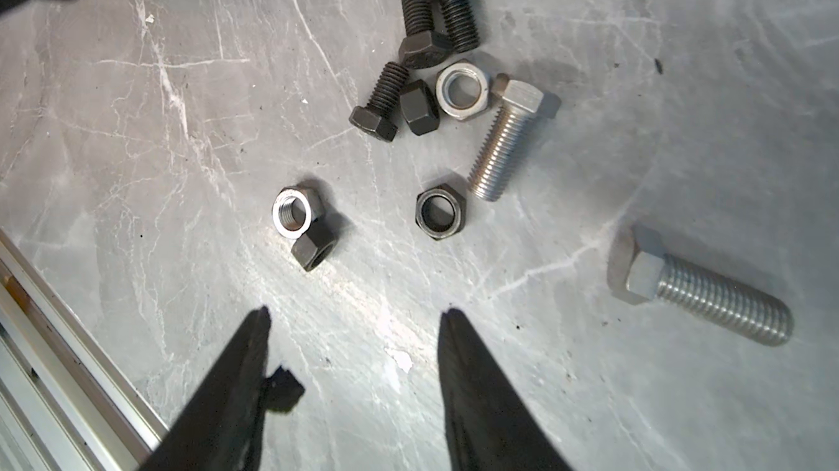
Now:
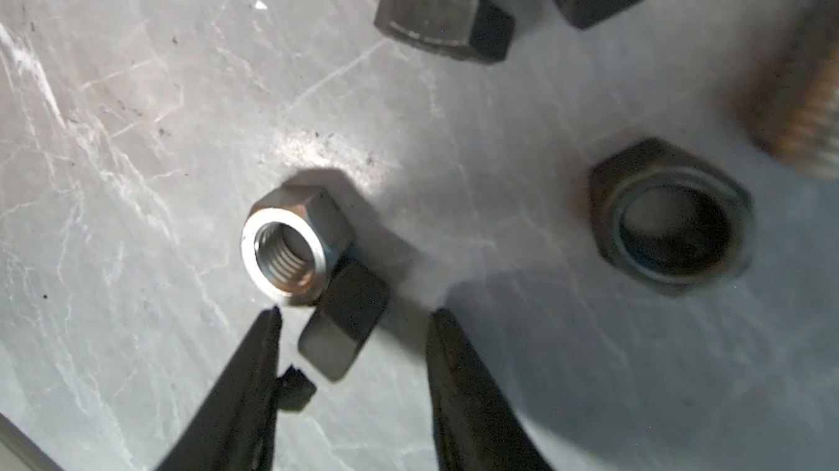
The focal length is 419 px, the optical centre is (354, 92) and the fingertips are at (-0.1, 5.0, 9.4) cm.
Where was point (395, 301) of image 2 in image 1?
[337, 248]
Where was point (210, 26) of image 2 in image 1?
[280, 105]
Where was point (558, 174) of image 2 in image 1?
[411, 194]
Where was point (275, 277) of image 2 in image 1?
[285, 223]
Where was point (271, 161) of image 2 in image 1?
[294, 172]
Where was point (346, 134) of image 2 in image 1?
[330, 165]
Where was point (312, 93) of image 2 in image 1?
[319, 144]
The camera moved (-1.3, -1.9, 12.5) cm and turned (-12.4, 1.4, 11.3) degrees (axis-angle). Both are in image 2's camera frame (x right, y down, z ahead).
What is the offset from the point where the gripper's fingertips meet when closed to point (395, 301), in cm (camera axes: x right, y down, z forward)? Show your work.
Match in image 1: (337, 248)
Lens distortion: small
With the camera's turn undone = (337, 248) rotated by (12.4, -1.4, -11.3) degrees = (349, 153)
Parallax in y = 153 − 301 = -148 px
Pixels from centre = 153 − 92 = 61 px
Depth = (focal length × move down − pixels from centre × move ahead) / parallax = (419 × (-1.9) − 61 × 12.5) / (-148) = (-796.1 − 762.5) / (-148) = -1558.6 / (-148) = 10.5 cm
Right of the camera ≈ 1.0 cm
Down from the camera ≈ 4.9 cm
From the fingertips = (right, down, depth) − fingertips = (1.0, 4.9, 10.5) − (-0.1, 5.0, 9.4) = (1.1, -0.1, 1.1) cm
Between the fingers? maybe
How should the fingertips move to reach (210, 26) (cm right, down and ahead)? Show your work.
Match in image 1: (280, 105)
Lens distortion: small
With the camera's turn undone = (280, 105) rotated by (12.4, -1.4, -11.3) degrees = (263, 30)
Parallax in x = 263 − 210 = 53 px
Pixels from centre = 263 − 354 = -91 px
Depth = (focal length × move right − pixels from centre × move ahead) / parallax = (419 × (-1.3) − (-91) × 12.5) / 53 = (-544.7 − (-1137.5)) / 53 = 592.8 / 53 = 11.2 cm
Right of the camera = (x − centre x) × depth / focal length = (210 − 354) × 11.2 / 419 = -3.8 cm
Down from the camera = (y − centre y) × depth / focal length = (26 − 92) × 11.2 / 419 = -1.8 cm
From the fingertips = (right, down, depth) − fingertips = (-3.8, -1.8, 11.2) − (-0.1, 5.0, 9.4) = (-3.7, -6.8, 1.8) cm
Between the fingers? no
